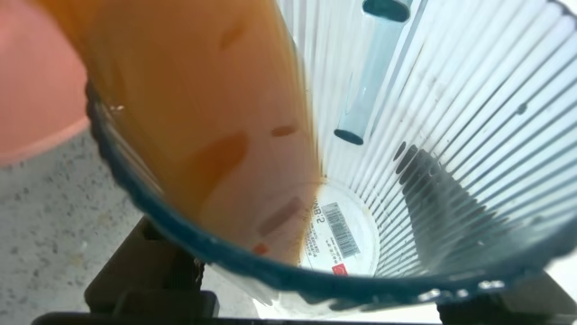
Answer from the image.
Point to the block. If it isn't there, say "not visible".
not visible

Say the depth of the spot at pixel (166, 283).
7.3cm

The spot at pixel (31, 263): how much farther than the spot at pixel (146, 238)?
6.3cm

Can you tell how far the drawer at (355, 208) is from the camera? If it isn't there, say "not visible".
not visible

